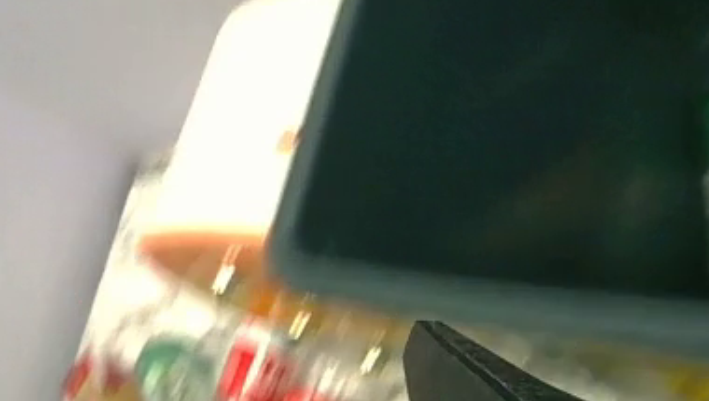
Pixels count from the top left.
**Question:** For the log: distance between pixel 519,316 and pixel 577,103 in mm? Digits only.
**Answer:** 200

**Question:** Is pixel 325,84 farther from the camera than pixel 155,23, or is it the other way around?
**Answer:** pixel 155,23

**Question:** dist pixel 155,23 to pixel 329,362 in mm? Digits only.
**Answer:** 351

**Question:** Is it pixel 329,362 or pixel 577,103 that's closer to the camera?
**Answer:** pixel 577,103

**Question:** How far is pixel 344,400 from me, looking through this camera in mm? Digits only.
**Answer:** 642

